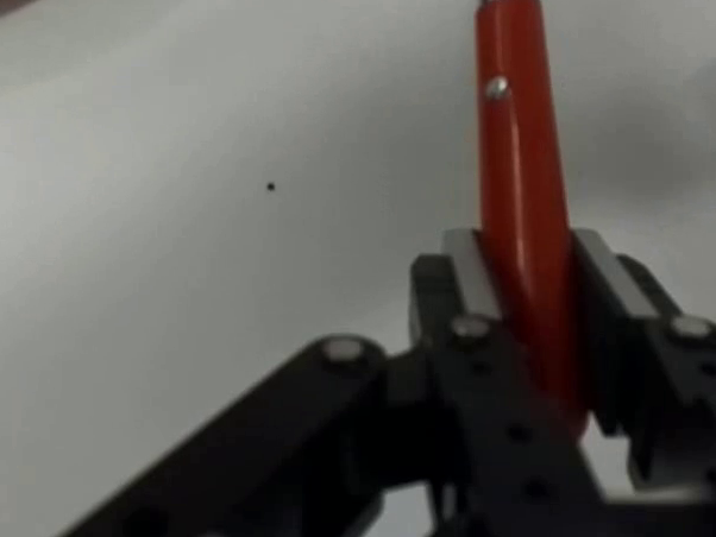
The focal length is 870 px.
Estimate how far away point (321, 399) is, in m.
0.111
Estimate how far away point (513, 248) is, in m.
0.154
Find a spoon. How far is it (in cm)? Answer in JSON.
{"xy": [520, 158], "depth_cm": 16.0}
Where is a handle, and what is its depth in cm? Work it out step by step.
Position in the image: (526, 223)
Edges: (482, 216), (566, 207)
Apparent span = sqrt((566 - 482)**2 + (216 - 207)**2) = 84 px
Real span ~ 1.5 cm
Depth = focal length * real span / apparent span = 870 * 1.5 / 84 = 15.5 cm
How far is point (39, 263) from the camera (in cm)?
24.6
